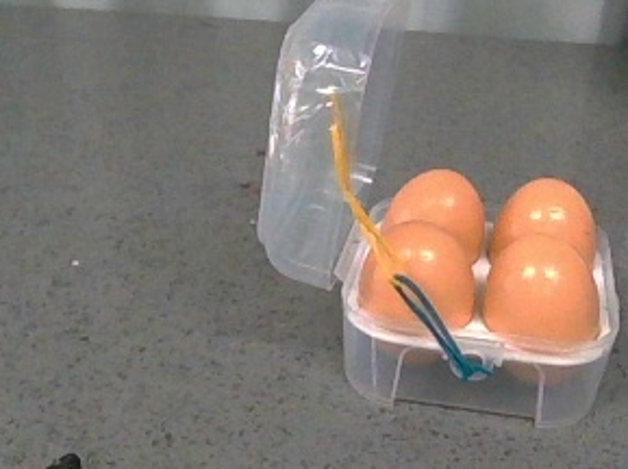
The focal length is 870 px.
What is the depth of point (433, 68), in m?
0.660
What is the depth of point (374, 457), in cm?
29.3
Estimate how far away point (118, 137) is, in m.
0.516
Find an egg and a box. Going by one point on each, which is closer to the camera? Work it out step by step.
Egg: pixel (437, 196), depth ≈ 33.3 cm
Box: pixel (340, 48), depth ≈ 25.9 cm
Depths: 25.9 < 33.3
Closer to the camera: box
